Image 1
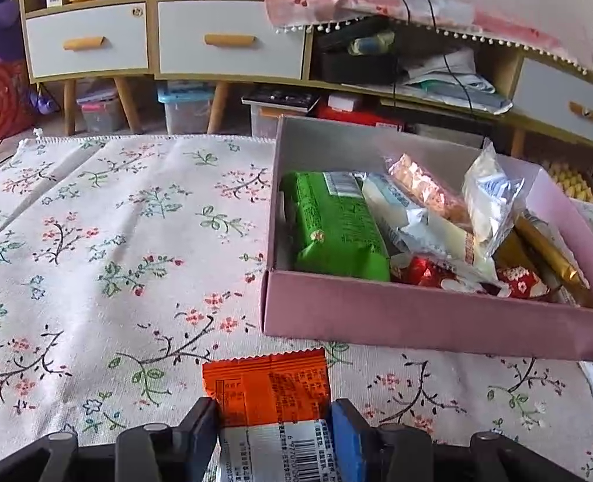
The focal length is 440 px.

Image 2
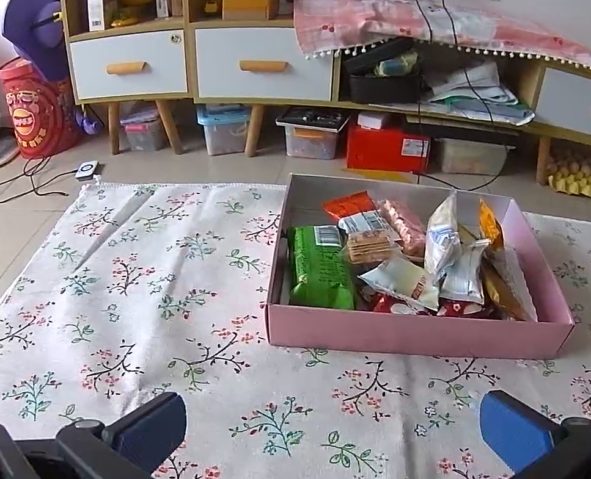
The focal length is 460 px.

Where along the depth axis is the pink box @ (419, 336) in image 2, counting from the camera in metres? 0.320 metres.
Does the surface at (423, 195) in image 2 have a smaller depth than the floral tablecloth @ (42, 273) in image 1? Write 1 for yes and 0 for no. 0
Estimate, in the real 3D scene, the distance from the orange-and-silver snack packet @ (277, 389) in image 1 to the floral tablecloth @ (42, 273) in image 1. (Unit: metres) 0.185 metres.
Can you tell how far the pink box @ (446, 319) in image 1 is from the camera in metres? 0.205 metres.
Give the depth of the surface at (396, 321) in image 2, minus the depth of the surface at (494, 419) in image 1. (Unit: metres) 0.124 metres.
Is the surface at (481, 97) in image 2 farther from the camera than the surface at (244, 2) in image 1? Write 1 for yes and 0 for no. 1
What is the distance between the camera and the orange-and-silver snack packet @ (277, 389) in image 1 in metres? 0.136 metres.
